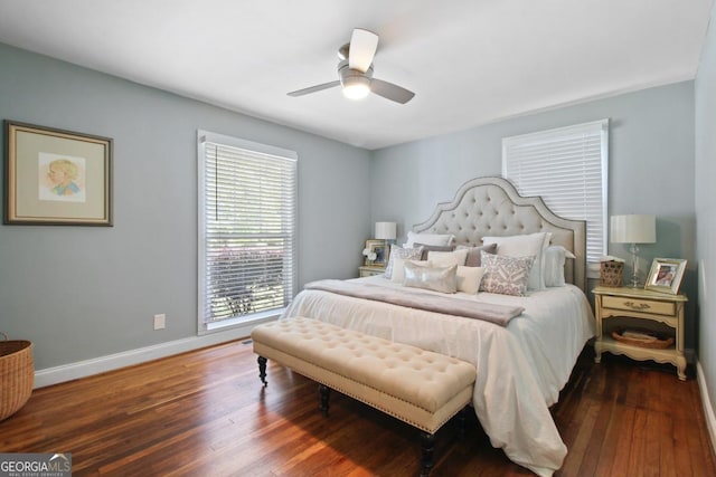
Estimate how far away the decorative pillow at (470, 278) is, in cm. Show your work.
Endpoints: (470, 266), (470, 294)
Physical size ≈ 23.3 cm
Apparent size = 294 − 266 = 28 px
Focal length ≈ 340 px
Distance = focal length × physical size / apparent size = 340 × 23.3 / 28 = 282.9 cm
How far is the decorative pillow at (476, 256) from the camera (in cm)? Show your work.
Endpoints: (465, 258), (496, 253)
Physical size ≈ 30.5 cm
Apparent size = √((496 − 465)² + (258 − 253)²) = 31 px
Distance = focal length × physical size / apparent size = 340 × 30.5 / 31 = 334.5 cm
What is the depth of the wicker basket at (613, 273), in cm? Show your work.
Endpoints: (611, 259), (611, 287)
Physical size ≈ 25.3 cm
Apparent size = 287 − 259 = 28 px
Distance = focal length × physical size / apparent size = 340 × 25.3 / 28 = 307.2 cm
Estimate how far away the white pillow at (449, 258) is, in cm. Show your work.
Endpoints: (427, 258), (466, 257)
Physical size ≈ 37.5 cm
Apparent size = √((466 − 427)² + (258 − 257)²) = 39 px
Distance = focal length × physical size / apparent size = 340 × 37.5 / 39 = 326.9 cm
